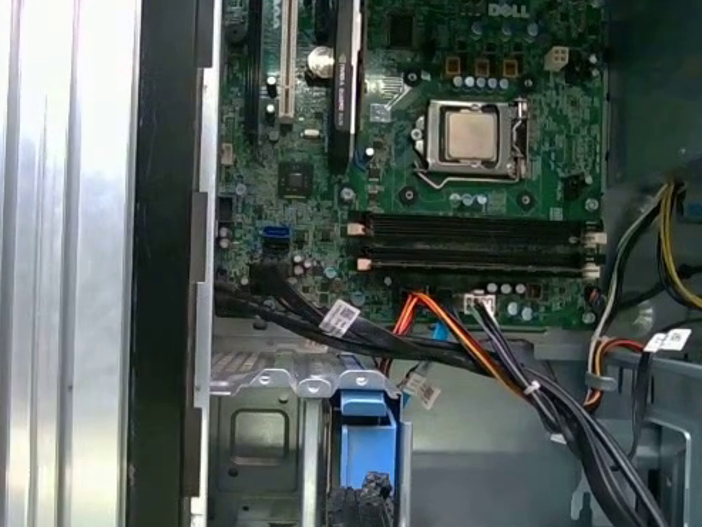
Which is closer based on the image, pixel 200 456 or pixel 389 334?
pixel 200 456

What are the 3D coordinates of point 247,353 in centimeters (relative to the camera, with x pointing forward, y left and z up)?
(33.1, 6.2, -5.4)

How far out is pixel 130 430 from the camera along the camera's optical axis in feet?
0.605

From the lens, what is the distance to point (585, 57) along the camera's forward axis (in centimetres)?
37.3

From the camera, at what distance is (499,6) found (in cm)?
36.9

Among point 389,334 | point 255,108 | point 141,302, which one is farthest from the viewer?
point 255,108

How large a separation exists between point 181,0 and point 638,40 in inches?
11.31

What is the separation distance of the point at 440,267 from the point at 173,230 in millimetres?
194

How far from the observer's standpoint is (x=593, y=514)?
0.317 meters

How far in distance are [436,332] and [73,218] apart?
0.783ft

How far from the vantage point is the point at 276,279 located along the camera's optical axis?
0.296 meters

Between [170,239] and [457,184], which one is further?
[457,184]

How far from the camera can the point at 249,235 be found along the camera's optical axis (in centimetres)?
34.6

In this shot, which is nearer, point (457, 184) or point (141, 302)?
point (141, 302)

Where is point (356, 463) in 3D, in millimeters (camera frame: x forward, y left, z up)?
(209, -2, -75)

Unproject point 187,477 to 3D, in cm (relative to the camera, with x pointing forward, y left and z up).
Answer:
(19.0, 5.7, -7.5)

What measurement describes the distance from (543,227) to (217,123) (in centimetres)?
23.2

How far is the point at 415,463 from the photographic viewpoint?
14.45 inches

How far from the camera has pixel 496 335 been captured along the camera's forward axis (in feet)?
1.024

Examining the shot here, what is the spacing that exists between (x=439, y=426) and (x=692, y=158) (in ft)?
0.696

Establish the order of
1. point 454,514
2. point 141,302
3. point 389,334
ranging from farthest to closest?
point 454,514
point 389,334
point 141,302

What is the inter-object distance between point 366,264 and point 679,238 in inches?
8.54

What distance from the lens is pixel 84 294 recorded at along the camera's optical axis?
352 mm
